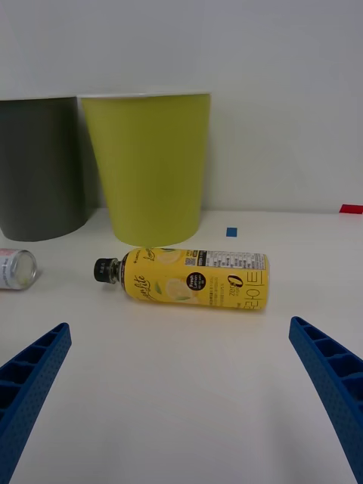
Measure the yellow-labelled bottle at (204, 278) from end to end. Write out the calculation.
True size ≈ 20.2 cm
Edges: (94, 271), (267, 282)
Apparent size = √((267 - 94)² + (282 - 271)²) = 173 px
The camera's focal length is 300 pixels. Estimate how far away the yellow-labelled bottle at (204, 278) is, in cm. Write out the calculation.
Distance = focal length × true size / apparent size = 300 × 20.2 / 173 = 35.0 cm
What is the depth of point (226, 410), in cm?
24.1
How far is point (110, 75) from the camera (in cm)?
54.3
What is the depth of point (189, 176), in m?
0.451
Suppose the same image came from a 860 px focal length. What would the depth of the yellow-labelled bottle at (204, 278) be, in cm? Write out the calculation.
Distance = focal length × true size / apparent size = 860 × 20.2 / 173 = 100.4 cm
